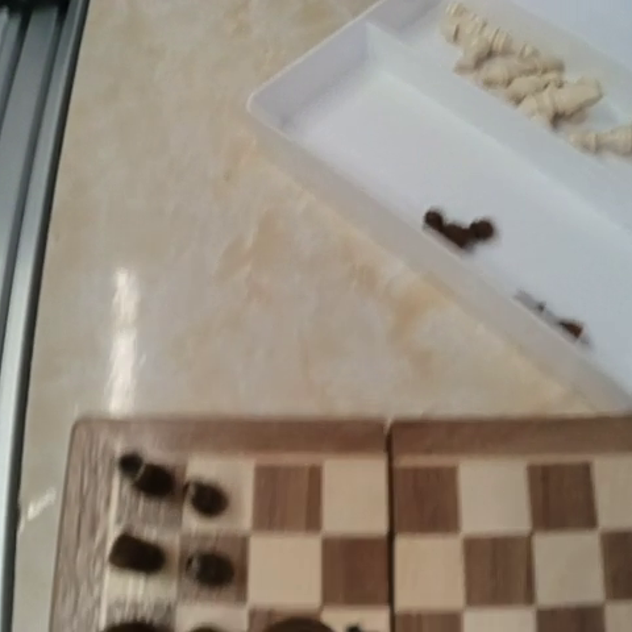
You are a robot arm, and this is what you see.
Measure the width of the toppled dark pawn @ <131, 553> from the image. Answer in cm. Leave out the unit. 1.3
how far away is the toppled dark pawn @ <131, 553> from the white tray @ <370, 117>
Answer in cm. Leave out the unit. 28.1
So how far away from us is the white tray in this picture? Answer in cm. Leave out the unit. 39.7
